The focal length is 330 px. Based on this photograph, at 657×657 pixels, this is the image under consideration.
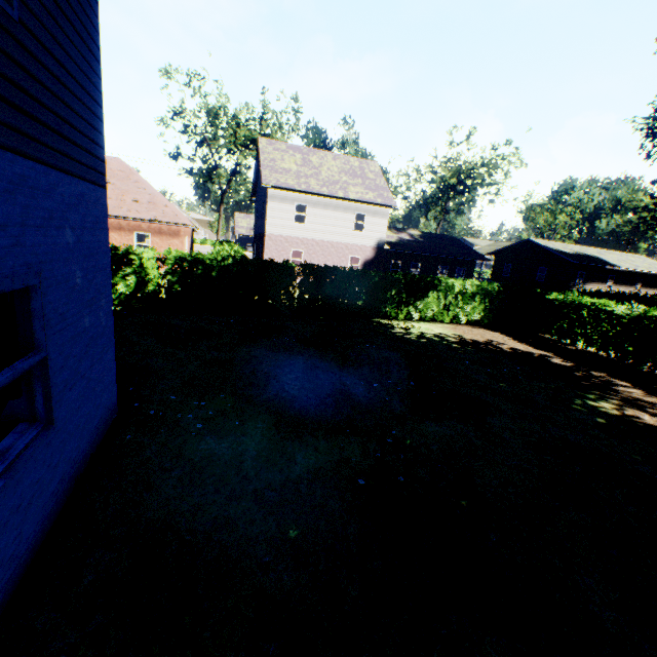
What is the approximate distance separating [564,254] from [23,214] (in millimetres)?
43842

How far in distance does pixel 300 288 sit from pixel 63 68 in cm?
1220

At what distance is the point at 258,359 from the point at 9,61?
22.4 ft

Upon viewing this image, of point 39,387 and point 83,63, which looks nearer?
point 39,387

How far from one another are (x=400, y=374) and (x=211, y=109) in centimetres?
3439

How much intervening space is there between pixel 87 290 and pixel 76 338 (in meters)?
0.66

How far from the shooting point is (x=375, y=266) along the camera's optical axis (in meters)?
28.7

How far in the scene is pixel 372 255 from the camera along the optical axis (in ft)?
93.1

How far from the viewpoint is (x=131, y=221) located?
22469 millimetres

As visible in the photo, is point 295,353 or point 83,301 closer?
point 83,301

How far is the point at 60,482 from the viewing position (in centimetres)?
352

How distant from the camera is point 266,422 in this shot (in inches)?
226

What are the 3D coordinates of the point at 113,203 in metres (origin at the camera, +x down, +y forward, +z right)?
(-8.53, 22.45, -14.70)

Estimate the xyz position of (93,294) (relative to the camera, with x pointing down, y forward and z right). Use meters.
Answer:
(-0.45, 4.30, -3.07)

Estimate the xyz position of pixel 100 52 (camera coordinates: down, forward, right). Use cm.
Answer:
(-356, 425, -295)

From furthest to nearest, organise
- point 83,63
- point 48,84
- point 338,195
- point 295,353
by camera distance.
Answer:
point 338,195 → point 295,353 → point 83,63 → point 48,84

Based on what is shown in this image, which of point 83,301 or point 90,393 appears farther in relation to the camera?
point 90,393

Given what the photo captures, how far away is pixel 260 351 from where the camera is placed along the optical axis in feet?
30.5

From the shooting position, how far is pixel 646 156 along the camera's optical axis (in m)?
29.8

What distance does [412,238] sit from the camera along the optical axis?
31406 mm

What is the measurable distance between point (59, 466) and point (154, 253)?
413 inches

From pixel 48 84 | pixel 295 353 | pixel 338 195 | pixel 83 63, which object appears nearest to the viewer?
pixel 48 84

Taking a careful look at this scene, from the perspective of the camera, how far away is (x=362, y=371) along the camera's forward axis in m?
8.73
